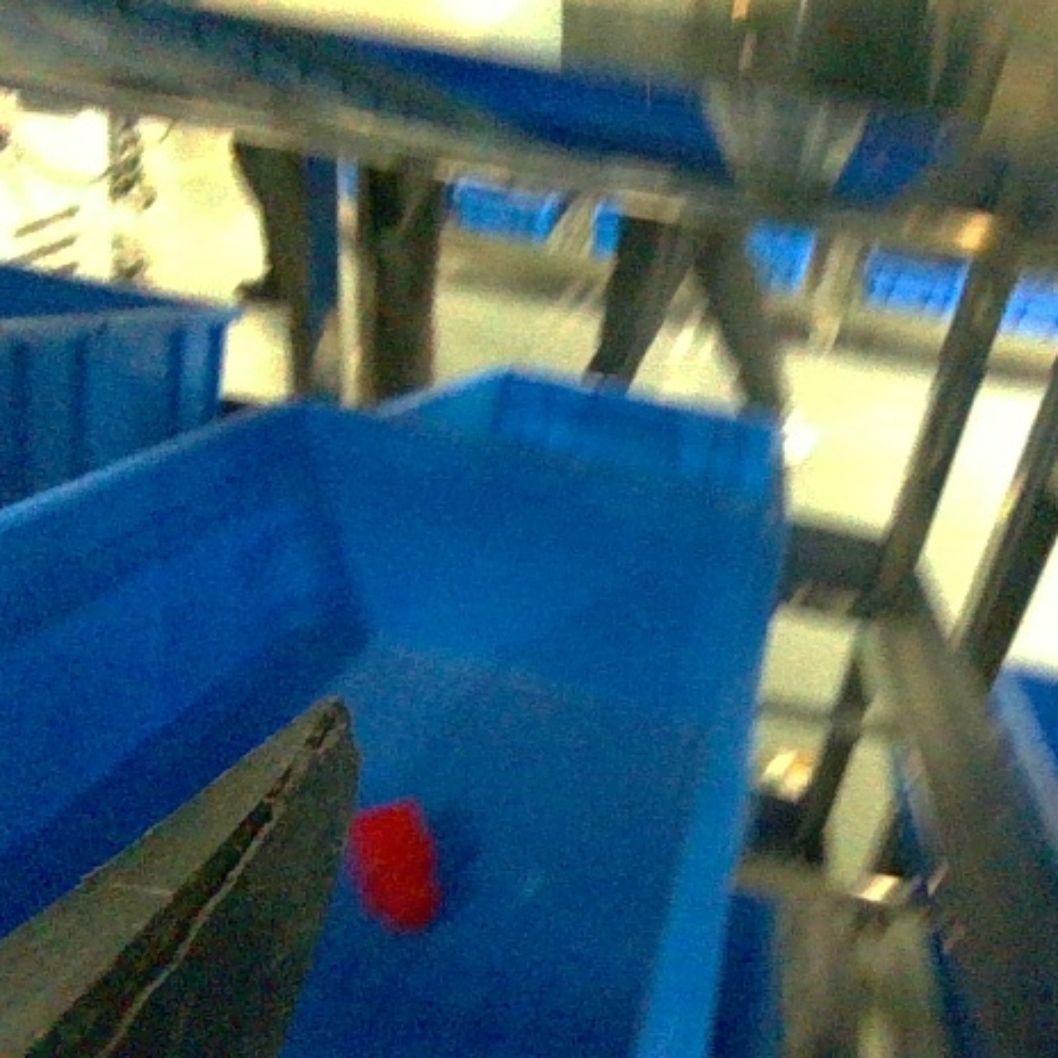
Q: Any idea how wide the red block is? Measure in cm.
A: Approximately 4.2 cm.
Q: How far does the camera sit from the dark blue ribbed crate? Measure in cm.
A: The camera is 46.9 cm from the dark blue ribbed crate.
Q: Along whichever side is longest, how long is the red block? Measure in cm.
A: 5.9 cm, roughly.
